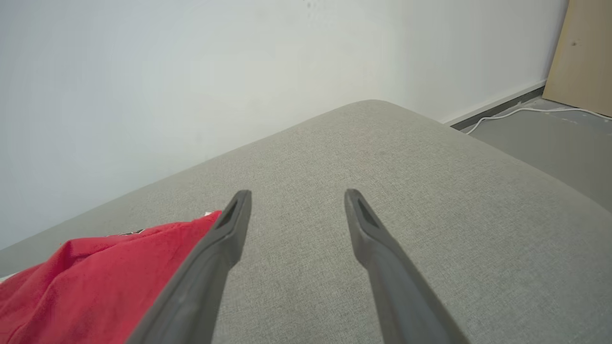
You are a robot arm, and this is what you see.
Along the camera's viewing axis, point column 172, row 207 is 353 mm out.
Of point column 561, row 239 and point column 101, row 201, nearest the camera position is point column 561, row 239.
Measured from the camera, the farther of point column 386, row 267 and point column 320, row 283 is point column 320, row 283.
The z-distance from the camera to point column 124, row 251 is 208 mm.
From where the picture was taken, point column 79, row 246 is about 213 mm away.
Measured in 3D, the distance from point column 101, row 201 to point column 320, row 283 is 690 mm.
